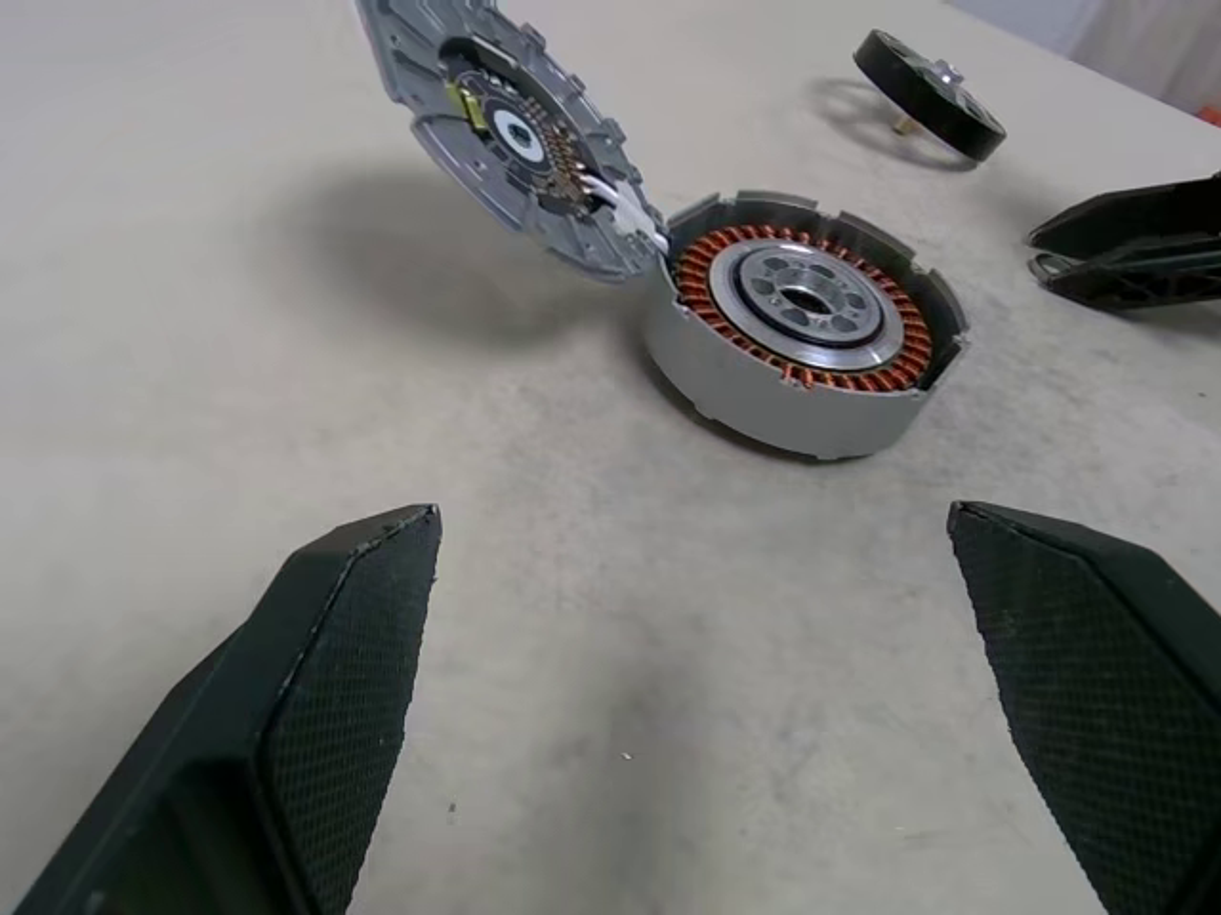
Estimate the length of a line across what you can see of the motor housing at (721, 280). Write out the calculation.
True span ≈ 14.6 cm
Edges: (383, 80), (923, 400)
Apparent span = √((923 − 383)² + (400 − 80)²) = 628 px
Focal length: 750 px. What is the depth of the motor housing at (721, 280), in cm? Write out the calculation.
Depth = focal length × true span / apparent span = 750 × 14.6 / 628 = 17.4 cm
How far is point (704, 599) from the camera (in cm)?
16.0
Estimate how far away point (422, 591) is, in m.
0.097
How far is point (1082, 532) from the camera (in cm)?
8.2
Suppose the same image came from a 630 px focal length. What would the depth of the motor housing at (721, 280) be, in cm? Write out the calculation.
Depth = focal length × true span / apparent span = 630 × 14.6 / 628 = 14.6 cm
